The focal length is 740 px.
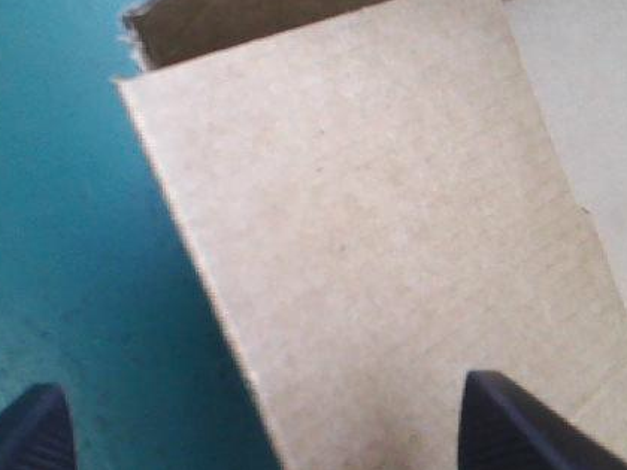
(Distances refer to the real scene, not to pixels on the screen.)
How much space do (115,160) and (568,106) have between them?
0.454 ft

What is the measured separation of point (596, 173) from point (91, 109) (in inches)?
6.11

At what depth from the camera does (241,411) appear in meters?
0.234

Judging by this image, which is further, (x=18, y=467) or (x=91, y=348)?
(x=91, y=348)

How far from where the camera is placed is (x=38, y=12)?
0.728ft

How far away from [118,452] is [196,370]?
37 mm

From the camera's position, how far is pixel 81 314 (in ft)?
0.755

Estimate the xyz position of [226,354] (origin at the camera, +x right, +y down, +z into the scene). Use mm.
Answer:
(-28, 38, 233)

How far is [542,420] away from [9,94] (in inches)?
7.38

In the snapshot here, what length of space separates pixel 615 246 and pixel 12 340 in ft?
0.623

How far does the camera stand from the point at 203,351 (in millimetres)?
233

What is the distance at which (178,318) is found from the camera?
0.759 feet

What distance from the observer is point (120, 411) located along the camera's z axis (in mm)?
233

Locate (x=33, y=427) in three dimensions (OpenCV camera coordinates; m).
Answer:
(-0.038, 0.026, 0.098)

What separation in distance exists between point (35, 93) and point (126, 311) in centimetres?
7.4

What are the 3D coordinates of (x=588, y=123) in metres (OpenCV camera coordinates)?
(0.082, -0.034, 0.230)

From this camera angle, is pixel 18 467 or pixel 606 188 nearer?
pixel 18 467

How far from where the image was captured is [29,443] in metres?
0.096

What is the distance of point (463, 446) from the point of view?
11.8cm

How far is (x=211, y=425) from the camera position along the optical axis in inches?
9.24
